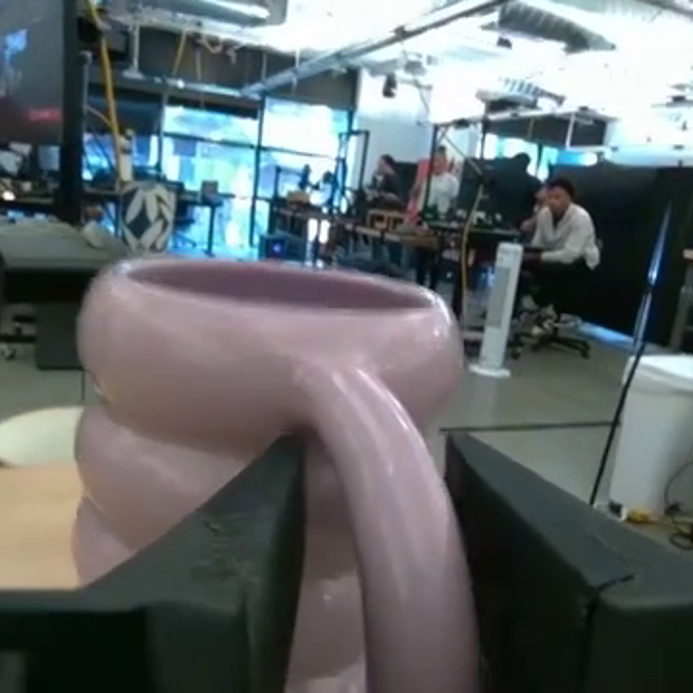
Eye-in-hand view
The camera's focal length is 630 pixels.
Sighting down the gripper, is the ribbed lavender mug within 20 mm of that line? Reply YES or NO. NO
